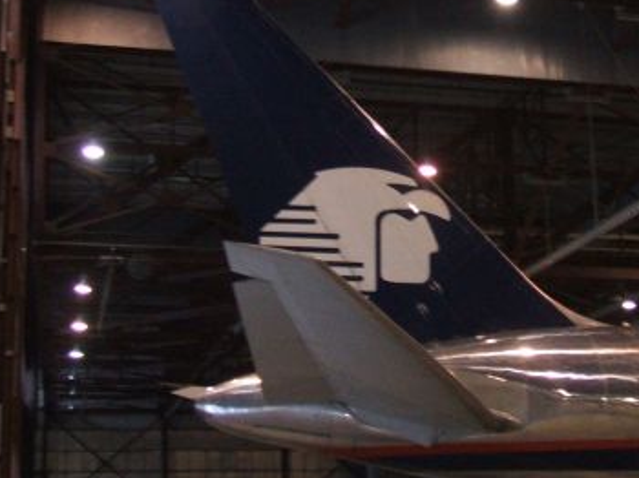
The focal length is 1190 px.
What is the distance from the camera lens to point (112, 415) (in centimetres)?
6776

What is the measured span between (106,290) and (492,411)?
949 inches

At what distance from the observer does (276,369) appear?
13.0 m

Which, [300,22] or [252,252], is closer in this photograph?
[252,252]

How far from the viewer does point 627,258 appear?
36.3 m

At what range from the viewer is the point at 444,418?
13.8 m

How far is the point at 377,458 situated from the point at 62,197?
862 inches

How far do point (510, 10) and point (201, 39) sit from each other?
9.99 metres

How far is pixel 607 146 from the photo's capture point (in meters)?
32.0

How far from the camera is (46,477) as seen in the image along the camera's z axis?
64667mm

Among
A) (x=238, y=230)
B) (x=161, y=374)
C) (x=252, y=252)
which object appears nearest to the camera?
(x=252, y=252)

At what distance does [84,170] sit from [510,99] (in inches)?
401

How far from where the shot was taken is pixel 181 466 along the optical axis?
219 feet

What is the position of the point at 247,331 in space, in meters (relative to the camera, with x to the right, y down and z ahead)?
(-0.74, 0.95, 12.33)

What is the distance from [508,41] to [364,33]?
2997 millimetres

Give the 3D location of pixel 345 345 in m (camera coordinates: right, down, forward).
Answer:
(0.28, 1.14, 12.67)

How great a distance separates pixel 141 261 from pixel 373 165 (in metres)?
17.3

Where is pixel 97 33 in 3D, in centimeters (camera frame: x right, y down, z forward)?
(-419, -389, 2298)

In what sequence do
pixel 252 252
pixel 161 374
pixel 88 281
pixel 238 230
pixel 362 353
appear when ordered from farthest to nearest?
1. pixel 161 374
2. pixel 88 281
3. pixel 238 230
4. pixel 362 353
5. pixel 252 252

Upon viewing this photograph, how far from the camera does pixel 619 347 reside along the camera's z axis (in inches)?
648

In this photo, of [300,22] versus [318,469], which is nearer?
[300,22]

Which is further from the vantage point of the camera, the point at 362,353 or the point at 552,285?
the point at 552,285

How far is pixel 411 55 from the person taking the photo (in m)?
23.8
